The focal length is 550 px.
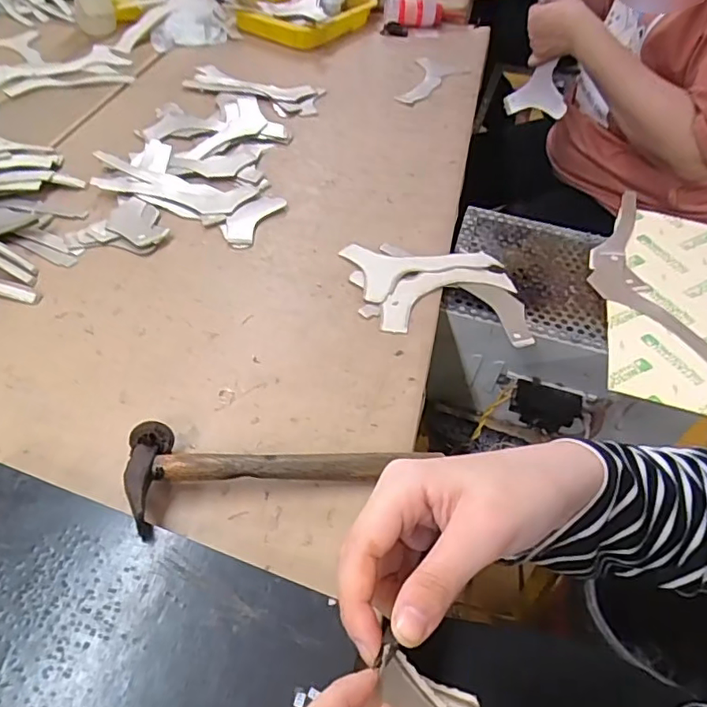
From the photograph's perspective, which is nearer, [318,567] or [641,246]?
[318,567]

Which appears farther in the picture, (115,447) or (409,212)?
(409,212)

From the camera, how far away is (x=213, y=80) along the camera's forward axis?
0.844 meters

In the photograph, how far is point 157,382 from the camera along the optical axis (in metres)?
0.475

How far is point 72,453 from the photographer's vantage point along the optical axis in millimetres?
421

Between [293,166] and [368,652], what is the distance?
62.4 cm

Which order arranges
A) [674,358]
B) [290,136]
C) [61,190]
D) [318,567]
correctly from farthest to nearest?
[290,136], [61,190], [674,358], [318,567]

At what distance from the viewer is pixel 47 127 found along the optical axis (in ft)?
2.492

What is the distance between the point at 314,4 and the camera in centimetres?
99.5

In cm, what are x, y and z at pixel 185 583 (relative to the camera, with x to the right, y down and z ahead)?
(-10.7, 14.7, 34.2)

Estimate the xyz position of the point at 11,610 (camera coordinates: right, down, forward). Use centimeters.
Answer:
(-20.8, 15.6, 32.0)

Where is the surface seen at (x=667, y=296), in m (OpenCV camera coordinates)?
(0.346, -0.062, 0.627)

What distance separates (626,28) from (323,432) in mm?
802

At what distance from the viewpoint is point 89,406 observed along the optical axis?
0.450 m

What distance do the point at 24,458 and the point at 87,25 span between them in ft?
2.857

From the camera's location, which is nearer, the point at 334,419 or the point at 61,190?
the point at 334,419

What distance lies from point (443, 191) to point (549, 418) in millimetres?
308

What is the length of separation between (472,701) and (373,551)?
0.231 ft

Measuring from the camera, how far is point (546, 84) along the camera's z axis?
2.911 feet

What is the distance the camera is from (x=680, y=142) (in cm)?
82.3

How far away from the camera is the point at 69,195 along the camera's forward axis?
634mm

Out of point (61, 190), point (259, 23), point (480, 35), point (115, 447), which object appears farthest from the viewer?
point (480, 35)

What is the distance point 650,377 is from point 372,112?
561 mm
